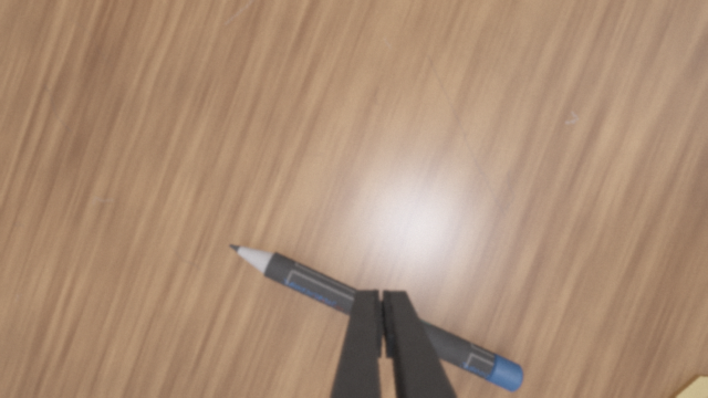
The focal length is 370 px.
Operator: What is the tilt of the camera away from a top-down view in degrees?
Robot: 4
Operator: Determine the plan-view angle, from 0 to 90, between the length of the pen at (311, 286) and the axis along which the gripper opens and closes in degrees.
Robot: 23
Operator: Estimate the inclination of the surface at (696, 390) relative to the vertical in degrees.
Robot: 90
